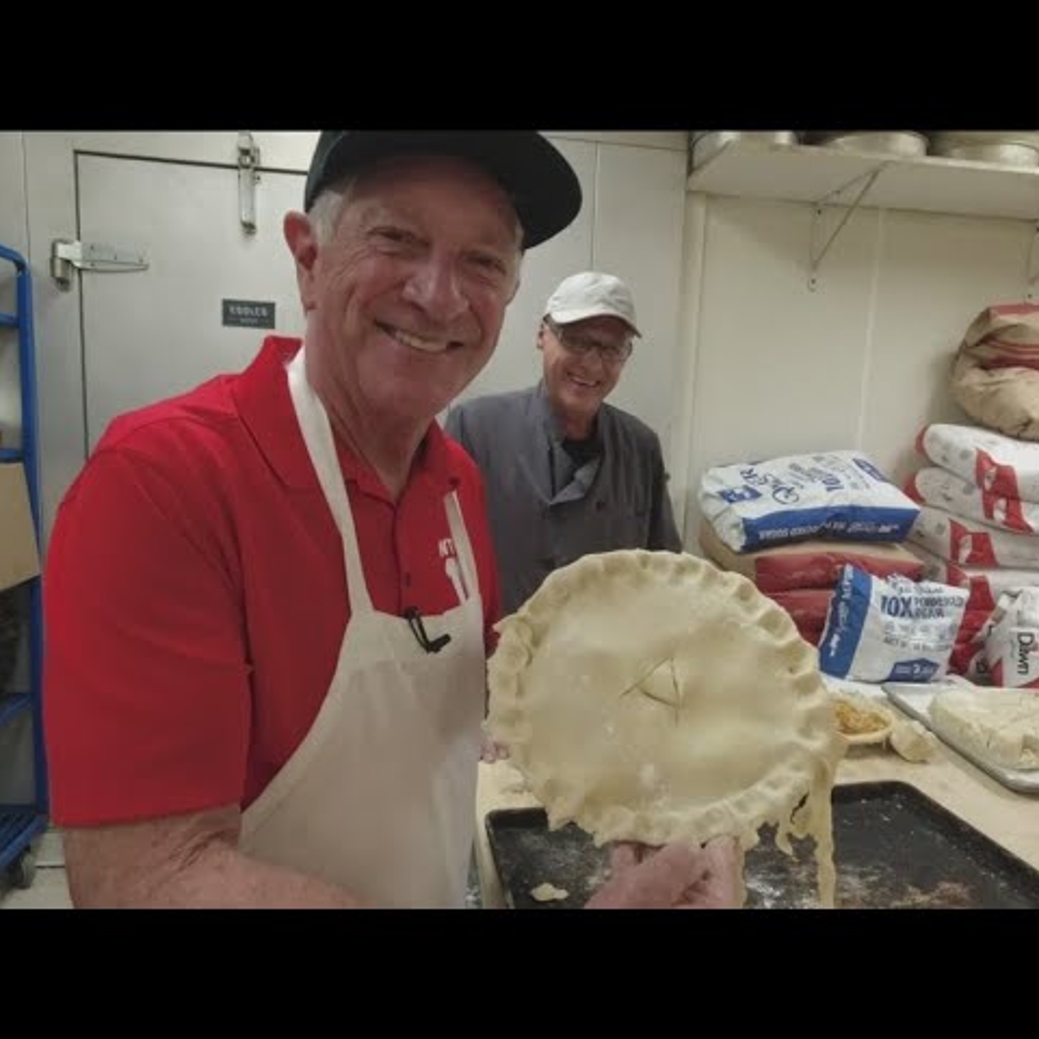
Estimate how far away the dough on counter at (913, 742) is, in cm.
166.9
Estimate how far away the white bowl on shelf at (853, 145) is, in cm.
229.7
